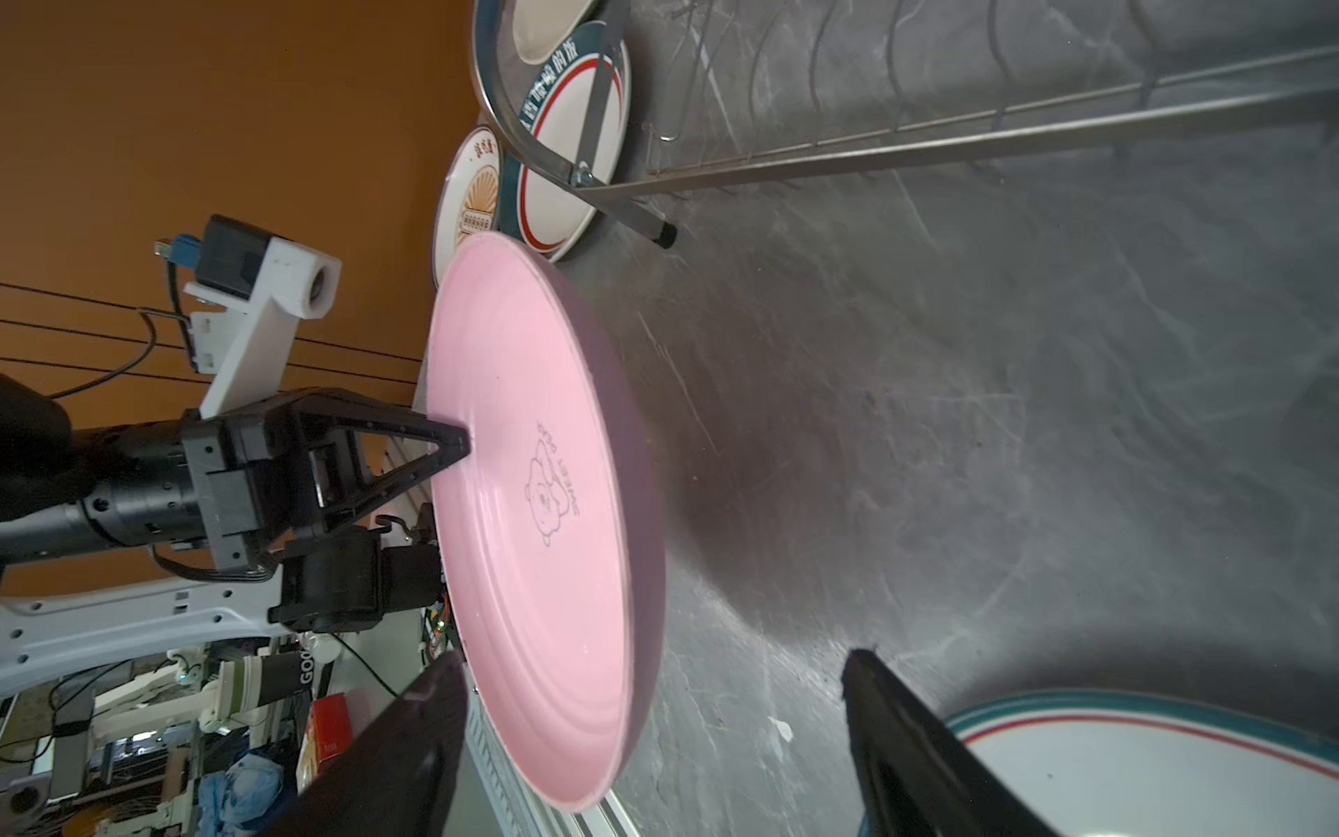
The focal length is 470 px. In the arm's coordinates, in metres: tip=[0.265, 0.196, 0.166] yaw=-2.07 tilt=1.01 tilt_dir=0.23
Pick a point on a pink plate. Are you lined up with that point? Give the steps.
Pink plate: pixel (551, 533)
Going straight down, the gripper lands at: (912, 589)
Gap right in the picture ≈ -0.111 m
Gap up in the picture ≈ 0.022 m
Picture right, in the arm's axes = (cos(yaw), sin(yaw)) = (cos(-2.07), sin(-2.07)) = (-0.479, -0.878)
Picture up, in the arm's axes = (-sin(yaw), cos(yaw)) = (0.878, -0.479)
Move = gap right · picture right + gap up · picture up = -0.111 · (-0.479, -0.878) + 0.022 · (0.878, -0.479) = (0.072, 0.087) m
New position = tip + move = (0.265, 0.196) + (0.072, 0.087) = (0.337, 0.283) m
Length of the move = √(0.072² + 0.087²) = 0.113 m
Lined up (within 0.02 m)? 0.113 ≥ 0.02, so no
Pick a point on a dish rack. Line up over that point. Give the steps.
Dish rack: pixel (797, 88)
Going straight down, the gripper lands at: (912, 589)
Gap right in the picture ≈ -0.030 m
Gap up in the picture ≈ 0.252 m
Picture right, in the arm's axes = (cos(yaw), sin(yaw)) = (cos(-2.07), sin(-2.07)) = (-0.479, -0.878)
Picture up, in the arm's axes = (-sin(yaw), cos(yaw)) = (0.878, -0.479)
Move = gap right · picture right + gap up · picture up = -0.030 · (-0.479, -0.878) + 0.252 · (0.878, -0.479) = (0.236, -0.094) m
New position = tip + move = (0.265, 0.196) + (0.236, -0.094) = (0.501, 0.102) m
Length of the move = √(0.236² + (-0.094)²) = 0.254 m
Lined up before the move (within 0.02 m)? 0.254 ≥ 0.02, so no
